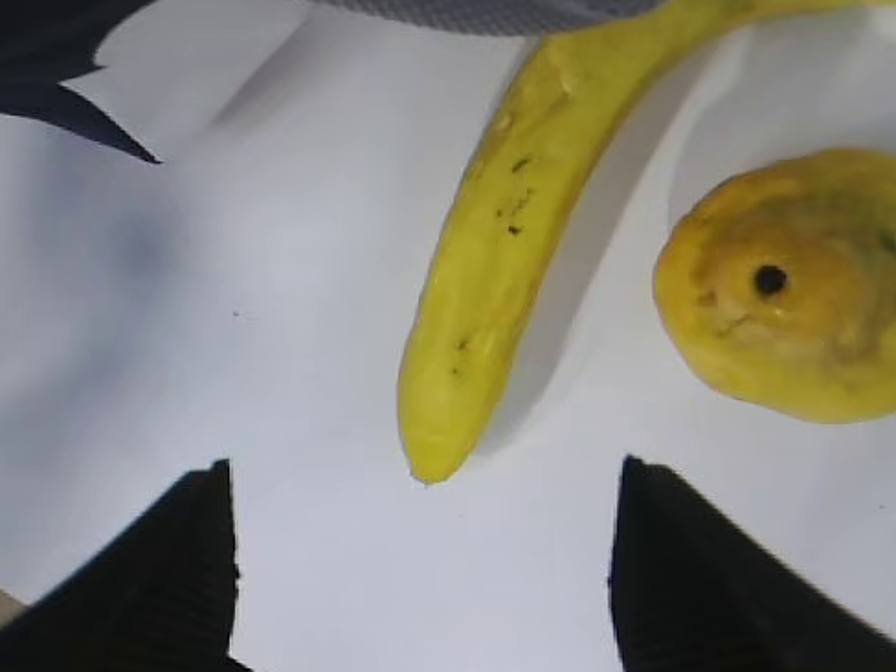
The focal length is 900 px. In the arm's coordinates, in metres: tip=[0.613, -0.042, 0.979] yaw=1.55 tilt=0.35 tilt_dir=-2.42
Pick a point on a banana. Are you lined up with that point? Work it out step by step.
Banana: pixel (564, 105)
Where the gripper would land: (535, 336)
Gap right in the picture ≈ 0.010 m
Gap up in the picture ≈ 0.066 m
Picture right, in the arm's axes = (cos(yaw), sin(yaw)) = (cos(1.55), sin(1.55)) = (0.021, 1.000)
Picture up, in the arm's axes = (-sin(yaw), cos(yaw)) = (-1.000, 0.021)
Move = gap right × picture right + gap up × picture up = 0.010 × (0.021, 1.000) + 0.066 × (-1.000, 0.021) = (-0.066, 0.011) m
Goal = tip + move = (0.613, -0.042) + (-0.066, 0.011) = (0.547, -0.031) m
Distance to move = √((-0.066)² + 0.011²) = 0.067 m
Lined up (within 0.02 m)? 0.067 ≥ 0.02, so no
